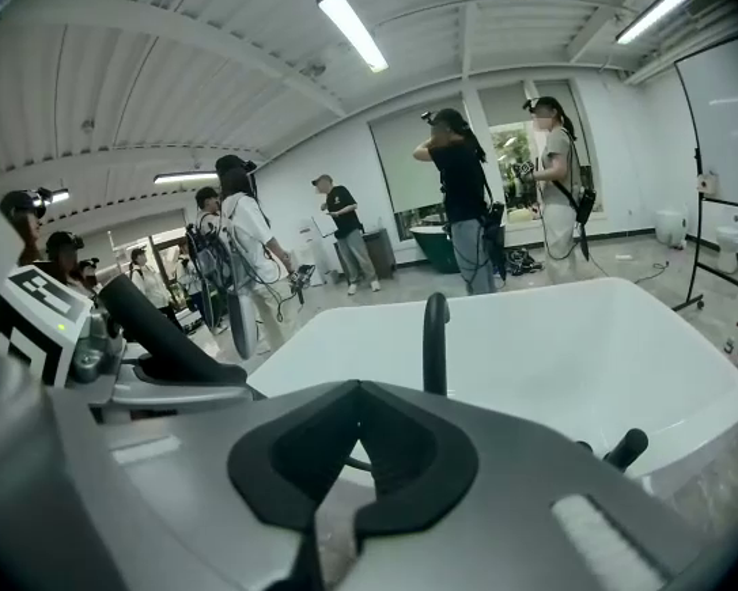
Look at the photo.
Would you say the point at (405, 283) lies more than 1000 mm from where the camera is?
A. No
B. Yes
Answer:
B
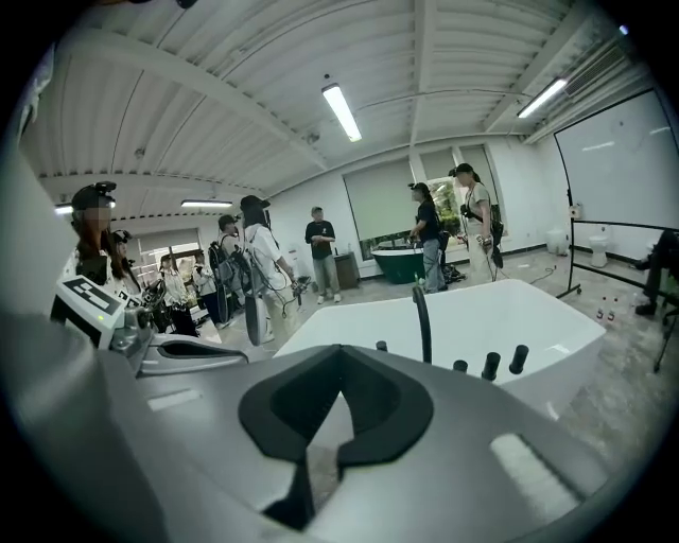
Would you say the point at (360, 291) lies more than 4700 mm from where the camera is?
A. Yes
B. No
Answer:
B
